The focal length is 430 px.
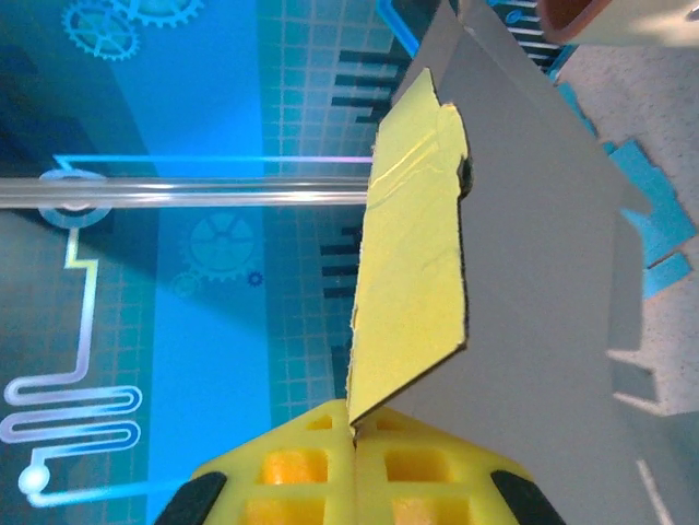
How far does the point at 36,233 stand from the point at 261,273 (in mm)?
397

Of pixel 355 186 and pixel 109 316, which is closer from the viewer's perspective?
pixel 109 316

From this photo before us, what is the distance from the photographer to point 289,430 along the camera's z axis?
0.08m

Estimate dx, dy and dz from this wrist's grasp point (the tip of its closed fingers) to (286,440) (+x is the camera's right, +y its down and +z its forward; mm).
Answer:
(-13, -5, -19)

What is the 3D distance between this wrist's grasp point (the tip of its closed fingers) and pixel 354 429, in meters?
0.02

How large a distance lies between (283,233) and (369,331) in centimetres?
75.2

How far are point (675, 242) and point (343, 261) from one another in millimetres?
528

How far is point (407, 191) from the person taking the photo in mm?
107

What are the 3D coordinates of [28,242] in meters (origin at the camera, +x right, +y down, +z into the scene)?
(-0.561, -0.043, 0.736)

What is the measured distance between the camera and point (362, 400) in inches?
3.06

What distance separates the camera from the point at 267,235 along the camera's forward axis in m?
0.82

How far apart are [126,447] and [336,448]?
730mm

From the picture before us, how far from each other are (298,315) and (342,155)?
30.2 centimetres

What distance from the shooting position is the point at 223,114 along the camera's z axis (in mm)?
651

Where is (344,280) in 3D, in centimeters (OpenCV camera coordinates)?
(-1.2, 2.6, 81.2)

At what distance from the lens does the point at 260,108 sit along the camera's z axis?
64.7 centimetres

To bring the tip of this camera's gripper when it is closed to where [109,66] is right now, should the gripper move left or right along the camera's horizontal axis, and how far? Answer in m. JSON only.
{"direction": "left", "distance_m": 0.312}

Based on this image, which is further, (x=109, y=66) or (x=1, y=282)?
(x=1, y=282)

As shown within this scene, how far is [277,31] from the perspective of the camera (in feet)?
1.72

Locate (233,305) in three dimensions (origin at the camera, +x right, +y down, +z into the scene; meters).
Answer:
(-0.210, 0.069, 0.762)

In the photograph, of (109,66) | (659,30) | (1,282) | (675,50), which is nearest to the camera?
(659,30)

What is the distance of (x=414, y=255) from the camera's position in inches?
3.57

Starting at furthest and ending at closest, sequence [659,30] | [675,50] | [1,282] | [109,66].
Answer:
[1,282]
[109,66]
[675,50]
[659,30]

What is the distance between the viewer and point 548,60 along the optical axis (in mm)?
596

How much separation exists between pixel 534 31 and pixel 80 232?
0.79 meters

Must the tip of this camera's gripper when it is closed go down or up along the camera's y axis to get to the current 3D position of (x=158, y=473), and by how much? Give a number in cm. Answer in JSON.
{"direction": "down", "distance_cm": 28.4}
